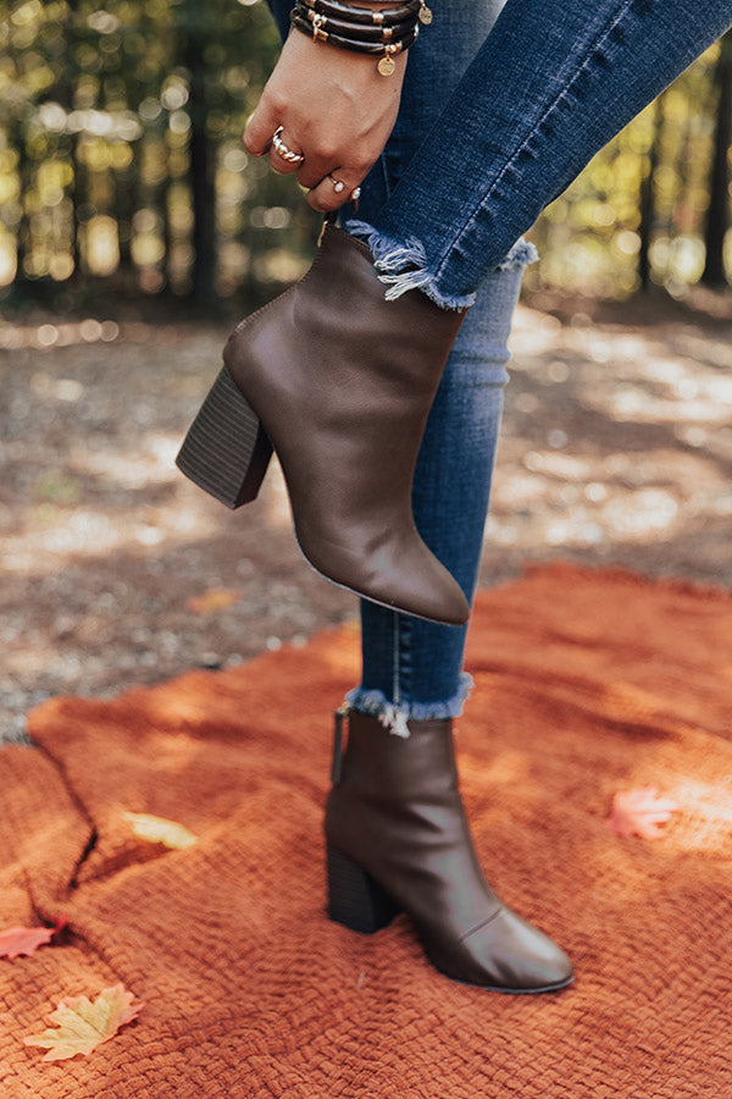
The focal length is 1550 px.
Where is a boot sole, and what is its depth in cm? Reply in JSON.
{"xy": [382, 909], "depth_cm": 108.5}
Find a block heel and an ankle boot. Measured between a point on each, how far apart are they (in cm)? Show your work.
Block heel: at (226, 446), depth: about 94.6 cm
Ankle boot: at (334, 424), depth: about 91.0 cm
Difference in the image plane: about 6.8 cm
Depth difference = 94.6 - 91.0 = 3.6 cm
Distance = sqrt(difference in the image plane^2 + depth difference^2) = sqrt(6.8^2 + 3.6^2) = 7.7 cm
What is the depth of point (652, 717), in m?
1.37
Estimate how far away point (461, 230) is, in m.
0.88
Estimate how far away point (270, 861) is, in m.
1.17
